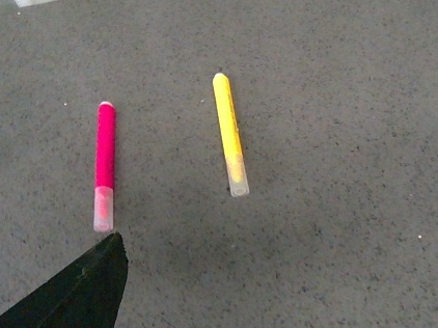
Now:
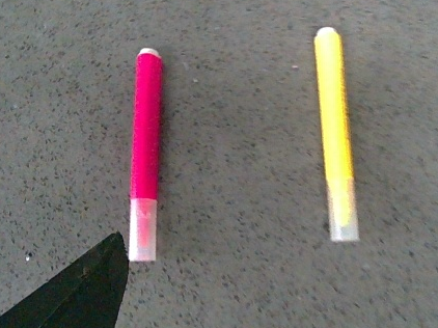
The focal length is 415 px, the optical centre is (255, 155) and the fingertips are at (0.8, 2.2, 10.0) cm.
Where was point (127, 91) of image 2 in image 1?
[92, 131]
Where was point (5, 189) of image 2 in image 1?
[7, 203]
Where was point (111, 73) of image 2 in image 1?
[82, 122]
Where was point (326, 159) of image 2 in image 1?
[223, 146]
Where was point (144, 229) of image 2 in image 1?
[104, 207]
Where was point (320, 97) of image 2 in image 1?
[218, 112]
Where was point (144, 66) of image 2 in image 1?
[103, 111]
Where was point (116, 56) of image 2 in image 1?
[85, 112]
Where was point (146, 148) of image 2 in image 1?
[106, 159]
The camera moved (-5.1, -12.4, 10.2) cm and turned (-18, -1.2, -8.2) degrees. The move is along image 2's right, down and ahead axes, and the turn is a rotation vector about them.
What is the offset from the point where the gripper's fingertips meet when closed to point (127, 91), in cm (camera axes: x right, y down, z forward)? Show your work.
Same point in image 1: (92, 131)
Lens distortion: small
Without the rotation = (92, 131) rotated by (18, 1.2, 8.2) degrees = (105, -31)
Disparity in y = -31 - 91 = -122 px
Pixels from centre = -31 - 155 = -186 px
Depth = (focal length × move down - pixels from centre × move ahead) / disparity = (415 × (-12.4) - (-186) × 10.2) / (-122) = (-5146 - (-1897.2)) / (-122) = -3248.8 / (-122) = 26.6 cm
Right of the camera = (x - centre x) × depth / focal length = (127 - 255) × 26.6 / 415 = -8.2 cm
Down from the camera = (y - centre y) × depth / focal length = (91 - 155) × 26.6 / 415 = -4.1 cm
From the fingertips = (right, down, depth) - fingertips = (-8.2, -4.1, 26.6) - (0.8, 2.2, 10.0) = (-9.0, -6.3, 16.6) cm
Would the fingertips close on that exact spot? no
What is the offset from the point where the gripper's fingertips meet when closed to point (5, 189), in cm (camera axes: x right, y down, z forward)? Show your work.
Same point in image 1: (7, 203)
Lens distortion: small
Without the rotation = (7, 203) rotated by (18, 1.2, 8.2) degrees = (17, 36)
Disparity in y = 36 - 189 = -153 px
Pixels from centre = 36 - 155 = -119 px
Depth = (focal length × move down - pixels from centre × move ahead) / disparity = (415 × (-12.4) - (-119) × 10.2) / (-153) = (-5146 - (-1213.8)) / (-153) = -3932.2 / (-153) = 25.7 cm
Right of the camera ≈ -15.6 cm
Down from the camera ≈ 2.1 cm
From the fingertips = (right, down, depth) - fingertips = (-15.6, 2.1, 25.7) - (0.8, 2.2, 10.0) = (-16.4, -0.1, 15.7) cm
Would the fingertips close on that exact spot? no
